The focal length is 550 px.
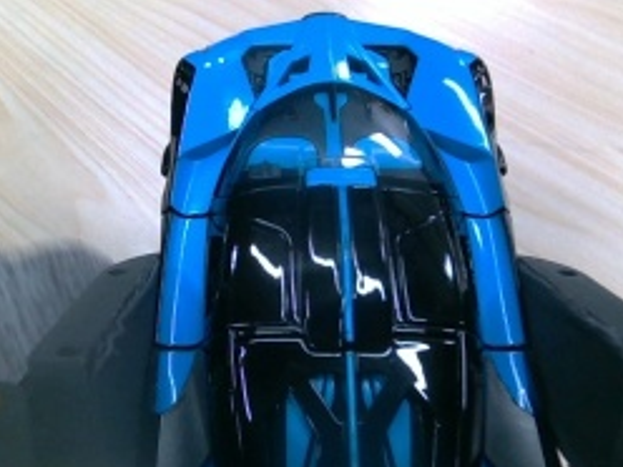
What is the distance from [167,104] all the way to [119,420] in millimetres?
218

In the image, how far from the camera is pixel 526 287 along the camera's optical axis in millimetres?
85

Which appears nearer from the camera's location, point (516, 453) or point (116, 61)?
point (516, 453)

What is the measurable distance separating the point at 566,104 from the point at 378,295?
217mm

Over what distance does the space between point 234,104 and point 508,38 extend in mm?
226

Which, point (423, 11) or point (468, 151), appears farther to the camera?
point (423, 11)

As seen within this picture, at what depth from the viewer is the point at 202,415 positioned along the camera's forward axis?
0.073 metres

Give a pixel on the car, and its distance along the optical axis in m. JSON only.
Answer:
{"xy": [337, 259], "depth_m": 0.078}

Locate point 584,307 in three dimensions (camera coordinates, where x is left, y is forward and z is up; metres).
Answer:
(-0.037, 0.075, -0.010)

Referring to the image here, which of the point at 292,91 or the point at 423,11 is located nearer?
the point at 292,91

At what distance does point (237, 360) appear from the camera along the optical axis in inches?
2.91

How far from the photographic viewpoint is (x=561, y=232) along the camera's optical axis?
221 millimetres

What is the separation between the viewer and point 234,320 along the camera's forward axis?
0.076 meters

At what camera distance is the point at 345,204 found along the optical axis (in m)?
0.081

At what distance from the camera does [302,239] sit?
0.261ft

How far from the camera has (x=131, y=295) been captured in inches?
3.04

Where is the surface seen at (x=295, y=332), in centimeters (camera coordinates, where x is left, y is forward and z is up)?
(0.2, 7.5, -1.4)

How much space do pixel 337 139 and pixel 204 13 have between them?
23.8cm
